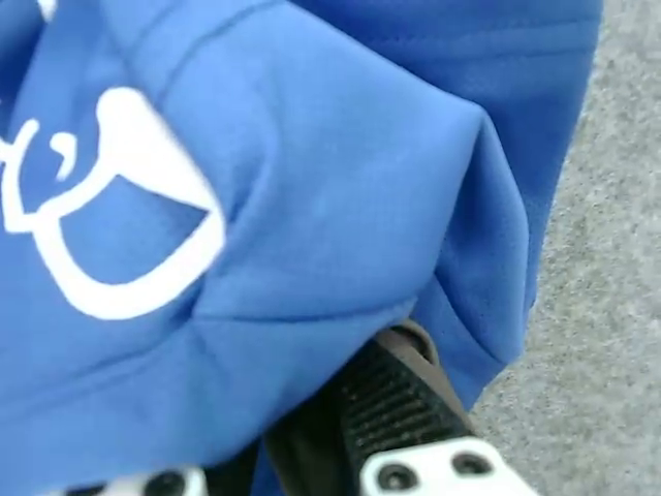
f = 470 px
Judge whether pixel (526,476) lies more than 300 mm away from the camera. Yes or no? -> no
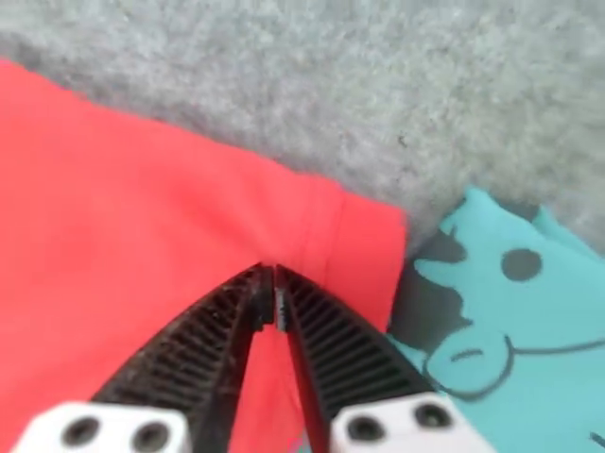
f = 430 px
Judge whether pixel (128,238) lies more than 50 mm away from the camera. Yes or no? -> yes
